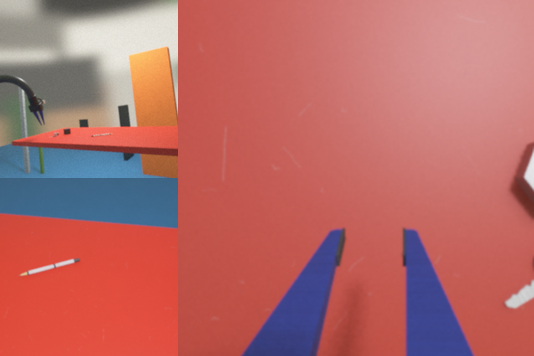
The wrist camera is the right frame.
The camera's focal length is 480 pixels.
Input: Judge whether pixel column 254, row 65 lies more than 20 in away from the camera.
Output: no
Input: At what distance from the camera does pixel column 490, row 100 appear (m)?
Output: 0.232 m
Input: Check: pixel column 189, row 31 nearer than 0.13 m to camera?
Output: no
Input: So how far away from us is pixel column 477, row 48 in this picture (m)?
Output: 0.233 m
